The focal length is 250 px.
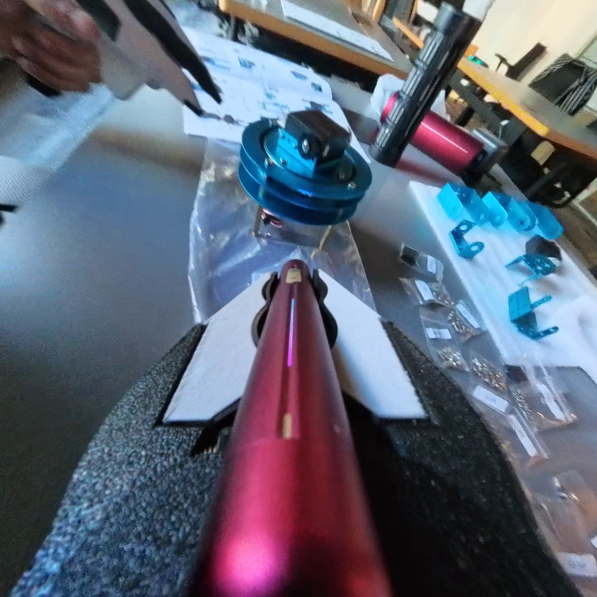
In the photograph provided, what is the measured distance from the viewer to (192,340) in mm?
87

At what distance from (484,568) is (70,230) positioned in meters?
0.282

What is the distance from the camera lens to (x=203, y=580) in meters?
0.038

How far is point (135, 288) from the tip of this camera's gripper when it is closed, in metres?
0.127

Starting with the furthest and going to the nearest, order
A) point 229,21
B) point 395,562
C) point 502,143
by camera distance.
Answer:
1. point 229,21
2. point 502,143
3. point 395,562

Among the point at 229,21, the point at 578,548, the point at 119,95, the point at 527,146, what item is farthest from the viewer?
the point at 229,21

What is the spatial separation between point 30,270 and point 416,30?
11.664ft

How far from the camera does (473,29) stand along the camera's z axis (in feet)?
0.996

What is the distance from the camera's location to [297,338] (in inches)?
2.80

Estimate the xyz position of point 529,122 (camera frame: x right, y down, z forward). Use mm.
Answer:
(1076, -823, 1168)

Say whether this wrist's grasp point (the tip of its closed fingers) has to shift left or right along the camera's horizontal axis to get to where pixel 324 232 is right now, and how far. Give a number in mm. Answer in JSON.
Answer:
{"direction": "right", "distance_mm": 31}

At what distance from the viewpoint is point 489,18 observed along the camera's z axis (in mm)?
4664

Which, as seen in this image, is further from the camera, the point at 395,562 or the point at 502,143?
the point at 502,143

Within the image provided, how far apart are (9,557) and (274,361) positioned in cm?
15.7

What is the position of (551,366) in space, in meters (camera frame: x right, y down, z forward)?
(0.270, 0.072, 0.267)

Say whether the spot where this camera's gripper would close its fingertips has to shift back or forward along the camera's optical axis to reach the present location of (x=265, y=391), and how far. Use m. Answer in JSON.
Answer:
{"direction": "back", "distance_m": 0.097}

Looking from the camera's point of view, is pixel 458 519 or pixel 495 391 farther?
pixel 495 391

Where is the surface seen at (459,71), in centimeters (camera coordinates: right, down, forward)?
(110.7, -155.7, 172.0)

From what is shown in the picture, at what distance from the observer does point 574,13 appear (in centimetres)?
345.0

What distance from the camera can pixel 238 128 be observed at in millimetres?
359

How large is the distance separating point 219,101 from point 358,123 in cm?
35.7

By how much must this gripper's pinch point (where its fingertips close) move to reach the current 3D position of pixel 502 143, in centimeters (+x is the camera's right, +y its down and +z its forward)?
(40.3, -29.2, 34.3)

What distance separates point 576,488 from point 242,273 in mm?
323

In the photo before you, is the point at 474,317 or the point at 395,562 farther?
the point at 474,317

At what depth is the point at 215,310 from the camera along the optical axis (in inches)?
7.72

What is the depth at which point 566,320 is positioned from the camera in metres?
0.293

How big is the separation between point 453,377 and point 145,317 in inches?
10.23
